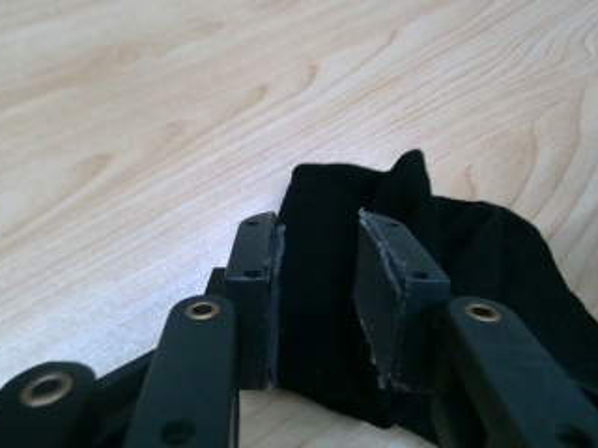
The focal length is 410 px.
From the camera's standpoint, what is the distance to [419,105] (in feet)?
0.704

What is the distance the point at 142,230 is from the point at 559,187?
188mm

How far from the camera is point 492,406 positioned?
0.053m

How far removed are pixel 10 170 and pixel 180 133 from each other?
0.235ft

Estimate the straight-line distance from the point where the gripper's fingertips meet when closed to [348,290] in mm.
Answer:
31

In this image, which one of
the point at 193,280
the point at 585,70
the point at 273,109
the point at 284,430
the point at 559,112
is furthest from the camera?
the point at 585,70

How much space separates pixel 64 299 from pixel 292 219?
0.285ft

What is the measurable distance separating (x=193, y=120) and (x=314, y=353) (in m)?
0.124

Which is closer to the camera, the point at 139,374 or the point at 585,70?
the point at 139,374

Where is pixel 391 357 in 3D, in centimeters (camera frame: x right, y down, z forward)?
(1.8, 2.6, 7.9)

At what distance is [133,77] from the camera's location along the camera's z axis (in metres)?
0.199

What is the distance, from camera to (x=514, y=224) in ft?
0.575

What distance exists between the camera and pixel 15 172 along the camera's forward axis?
6.33 inches

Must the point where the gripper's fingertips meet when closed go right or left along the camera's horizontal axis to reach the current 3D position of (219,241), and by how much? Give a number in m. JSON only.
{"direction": "left", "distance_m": 0.035}

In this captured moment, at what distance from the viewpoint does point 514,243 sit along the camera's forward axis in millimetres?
170

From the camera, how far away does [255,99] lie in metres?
0.201

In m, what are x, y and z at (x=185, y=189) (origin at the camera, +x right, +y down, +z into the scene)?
(-0.047, -0.014, 0.168)

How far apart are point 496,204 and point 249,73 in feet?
0.447

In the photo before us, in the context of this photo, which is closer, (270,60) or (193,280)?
(193,280)

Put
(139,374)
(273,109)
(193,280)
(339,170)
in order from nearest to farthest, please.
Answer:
(139,374) < (193,280) < (339,170) < (273,109)

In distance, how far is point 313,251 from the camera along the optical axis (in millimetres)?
148

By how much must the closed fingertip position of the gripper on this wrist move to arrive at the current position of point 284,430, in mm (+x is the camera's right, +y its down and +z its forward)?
(-8, 56, 11)

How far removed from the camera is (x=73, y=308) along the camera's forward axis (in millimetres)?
135

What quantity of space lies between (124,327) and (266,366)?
7.7 centimetres

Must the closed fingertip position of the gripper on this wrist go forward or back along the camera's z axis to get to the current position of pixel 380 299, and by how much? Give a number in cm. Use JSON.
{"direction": "back", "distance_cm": 2.6}

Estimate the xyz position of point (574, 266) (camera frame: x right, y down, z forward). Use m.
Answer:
(0.114, 0.017, 0.172)

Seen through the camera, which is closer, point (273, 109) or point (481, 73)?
point (273, 109)
